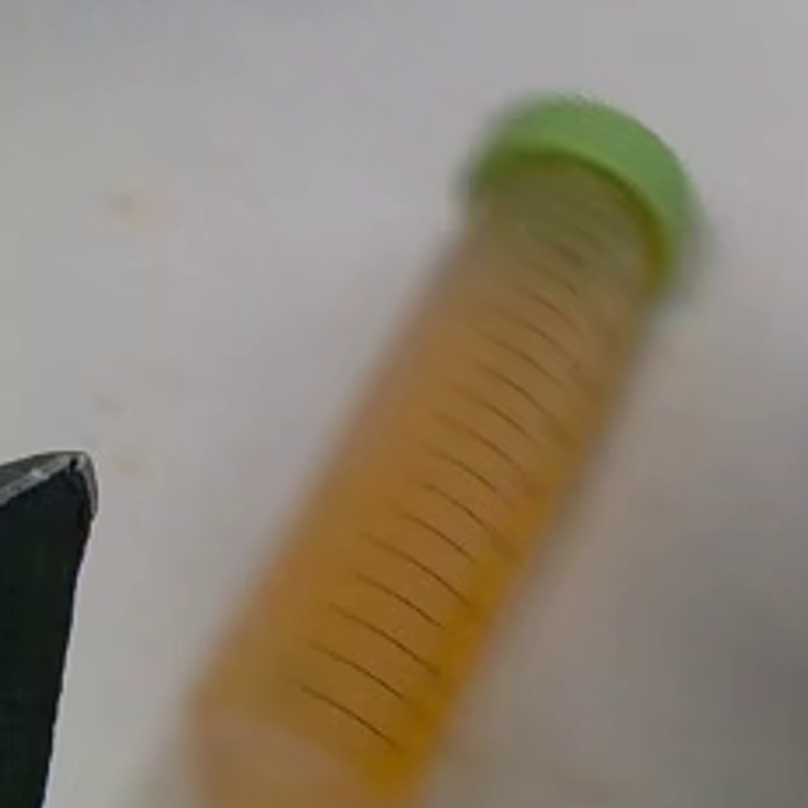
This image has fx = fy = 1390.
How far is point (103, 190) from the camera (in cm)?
22.2
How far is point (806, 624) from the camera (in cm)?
17.6
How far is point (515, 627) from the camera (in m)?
0.176
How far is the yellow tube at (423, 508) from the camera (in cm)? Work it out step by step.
Actual size: about 3.0 cm
Edges: (330, 459), (538, 568)
Apparent size = sqrt((538 - 330)^2 + (568 - 459)^2) = 235 px
Distance from the camera = focal length * actual size / apparent size = 1390 * 3.0 / 235 = 17.7 cm
